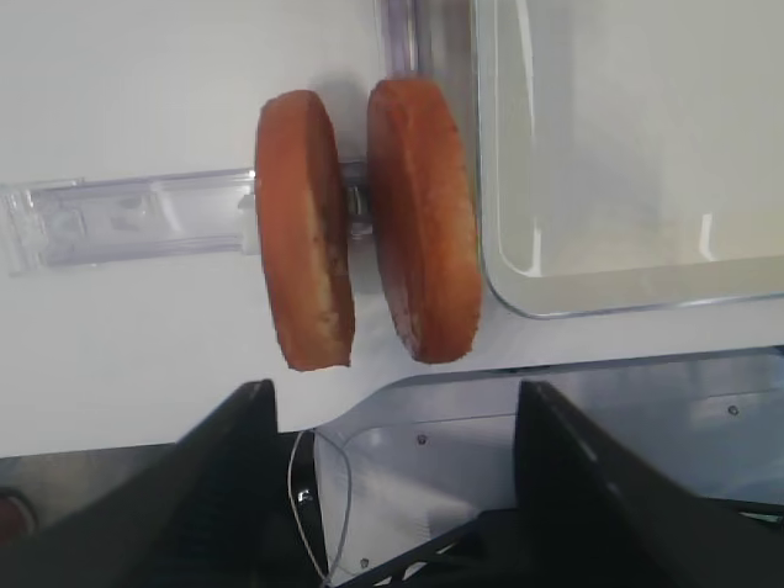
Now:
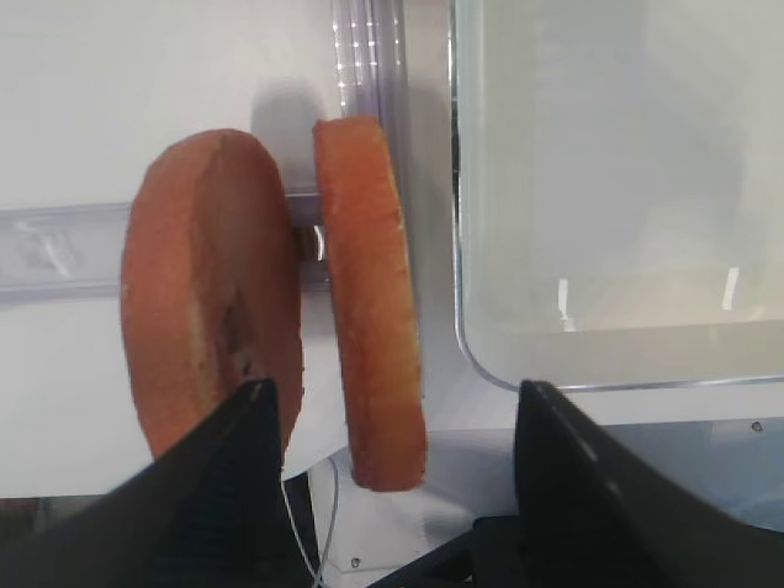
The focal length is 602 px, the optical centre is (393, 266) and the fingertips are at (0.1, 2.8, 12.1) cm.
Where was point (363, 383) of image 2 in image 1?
[436, 245]
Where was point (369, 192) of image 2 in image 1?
[432, 115]
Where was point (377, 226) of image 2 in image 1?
[441, 135]
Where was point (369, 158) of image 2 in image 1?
[428, 95]
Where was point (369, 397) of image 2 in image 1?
[440, 256]
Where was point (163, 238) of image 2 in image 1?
[285, 148]
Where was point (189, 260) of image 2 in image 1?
[305, 163]
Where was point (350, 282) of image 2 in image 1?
[423, 174]
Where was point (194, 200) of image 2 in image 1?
[305, 125]
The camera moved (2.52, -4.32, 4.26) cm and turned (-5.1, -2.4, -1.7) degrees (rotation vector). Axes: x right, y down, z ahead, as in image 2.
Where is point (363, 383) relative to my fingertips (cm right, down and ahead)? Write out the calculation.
Match in image 1: (436, 245)
Lens distortion: small
Without the rotation = (436, 245) rotated by (5.1, 2.4, 1.7) degrees = (463, 193)
Shift in y = 193 − 383 = -190 px
Pixels from centre = 193 − 266 = -73 px
Depth = (focal length × move down − pixels from centre × move ahead) ÷ shift = (602 × (-4.32) − (-73) × 4.26) ÷ (-190) = (-2600.64 − (-310.98)) ÷ (-190) = -2289.66 ÷ (-190) = 12.1 cm
Right of the camera = (x − centre x) × depth ÷ focal length = (363 − 393) × 12.1 ÷ 602 = -0.6 cm
Down from the camera = (y − centre y) × depth ÷ focal length = (383 − 266) × 12.1 ÷ 602 = 2.4 cm
Offset = (right, down, depth) − fingertips = (-0.6, 2.4, 12.1) − (0.1, 2.8, 12.1) = (-0.7, -0.4, 0.0) cm
If I closed now, would that point be between the fingertips? yes
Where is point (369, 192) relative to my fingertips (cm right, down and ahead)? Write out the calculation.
Match in image 1: (432, 115)
Lens distortion: small
Without the rotation = (432, 115) rotated by (5.1, 2.4, 1.7) degrees = (464, 58)
Shift in y = 58 − 192 = -134 px
Pixels from centre = 58 − 266 = -208 px
Depth = (focal length × move down − pixels from centre × move ahead) ÷ shift = (602 × (-4.32) − (-208) × 4.26) ÷ (-134) = (-2600.64 − (-886.08)) ÷ (-134) = -1714.56 ÷ (-134) = 12.8 cm
Right of the camera = (x − centre x) × depth ÷ focal length = (369 − 393) × 12.8 ÷ 602 = -0.5 cm
Down from the camera = (y − centre y) × depth ÷ focal length = (192 − 266) × 12.8 ÷ 602 = -1.6 cm
Offset = (right, down, depth) − fingertips = (-0.5, -1.6, 12.8) − (0.1, 2.8, 12.1) = (-0.6, -4.4, 0.7) cm
If I closed now, would that point be between the fingertips? no
